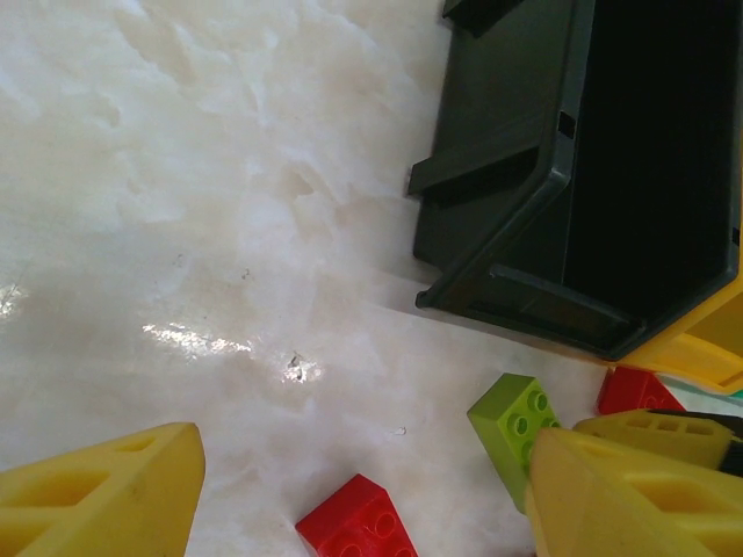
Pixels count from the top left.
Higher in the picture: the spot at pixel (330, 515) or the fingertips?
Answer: the fingertips
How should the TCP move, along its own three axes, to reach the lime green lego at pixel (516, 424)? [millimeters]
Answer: 65 right, 70 down and 82 forward
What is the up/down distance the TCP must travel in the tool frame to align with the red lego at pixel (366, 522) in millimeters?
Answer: 75 down
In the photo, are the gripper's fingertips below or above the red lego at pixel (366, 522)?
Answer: above
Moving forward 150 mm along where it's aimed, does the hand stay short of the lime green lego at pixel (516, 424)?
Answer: no
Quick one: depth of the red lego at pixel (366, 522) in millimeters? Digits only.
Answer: 160
